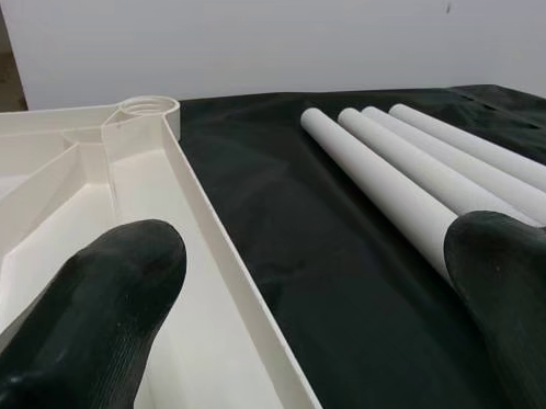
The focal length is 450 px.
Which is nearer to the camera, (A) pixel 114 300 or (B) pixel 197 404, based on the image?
(A) pixel 114 300

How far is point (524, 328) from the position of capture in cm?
7.5

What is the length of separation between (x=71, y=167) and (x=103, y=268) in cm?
28.3

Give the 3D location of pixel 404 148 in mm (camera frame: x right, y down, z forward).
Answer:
(113, -48, 385)

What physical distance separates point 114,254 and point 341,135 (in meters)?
0.35

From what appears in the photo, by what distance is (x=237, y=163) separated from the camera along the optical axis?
0.40 m

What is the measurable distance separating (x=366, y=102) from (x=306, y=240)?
0.33 meters

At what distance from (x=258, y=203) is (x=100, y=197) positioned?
0.12 m

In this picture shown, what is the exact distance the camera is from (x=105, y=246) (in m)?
0.08

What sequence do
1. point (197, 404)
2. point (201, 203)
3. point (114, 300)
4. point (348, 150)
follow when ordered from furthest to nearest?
point (348, 150)
point (201, 203)
point (197, 404)
point (114, 300)

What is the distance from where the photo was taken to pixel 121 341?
0.228 ft

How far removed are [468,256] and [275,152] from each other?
1.147 ft

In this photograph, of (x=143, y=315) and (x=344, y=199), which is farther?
(x=344, y=199)

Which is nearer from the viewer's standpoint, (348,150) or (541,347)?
(541,347)

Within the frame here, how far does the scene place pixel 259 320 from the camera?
0.625ft

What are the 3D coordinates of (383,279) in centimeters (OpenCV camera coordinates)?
(6.6, 4.5, 26.8)

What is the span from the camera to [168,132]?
34.5 cm

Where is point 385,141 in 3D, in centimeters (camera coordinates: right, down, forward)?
(10.1, -5.6, 40.2)

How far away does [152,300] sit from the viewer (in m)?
0.08

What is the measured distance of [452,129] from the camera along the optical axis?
43.1cm

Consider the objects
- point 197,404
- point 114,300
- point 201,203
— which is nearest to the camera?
point 114,300

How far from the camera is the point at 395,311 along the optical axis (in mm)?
240
